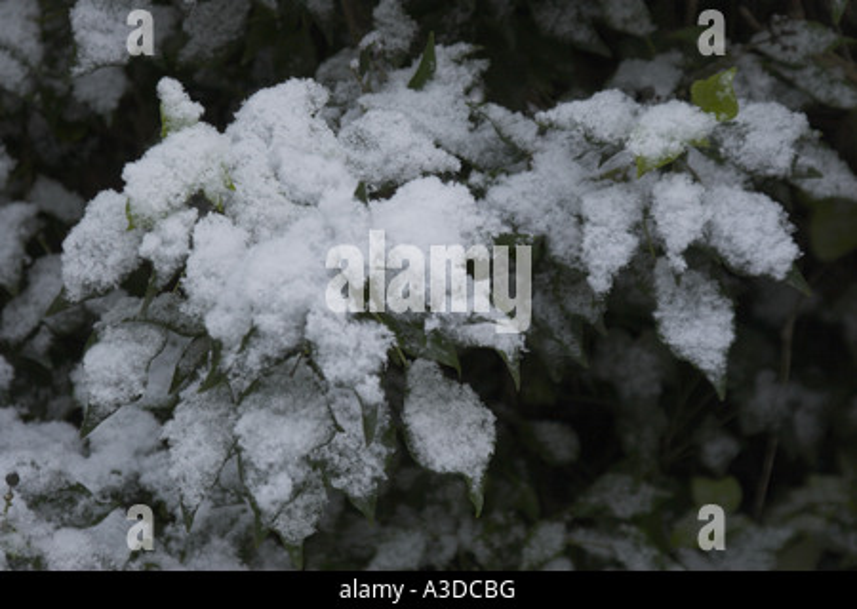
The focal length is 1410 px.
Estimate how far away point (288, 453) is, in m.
0.556
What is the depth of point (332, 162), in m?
0.594
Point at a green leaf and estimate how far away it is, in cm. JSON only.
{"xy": [425, 67], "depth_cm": 66.1}
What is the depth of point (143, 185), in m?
0.582
